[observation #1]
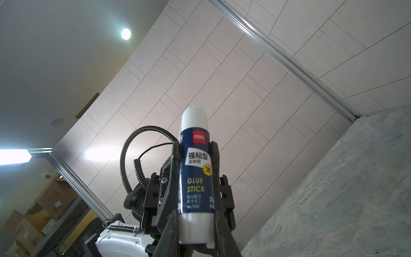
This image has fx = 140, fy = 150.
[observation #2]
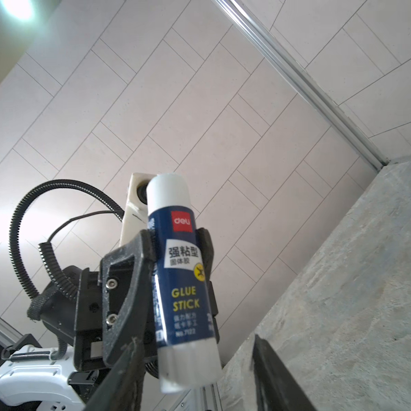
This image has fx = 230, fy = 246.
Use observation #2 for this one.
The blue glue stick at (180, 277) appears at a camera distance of 99 mm.
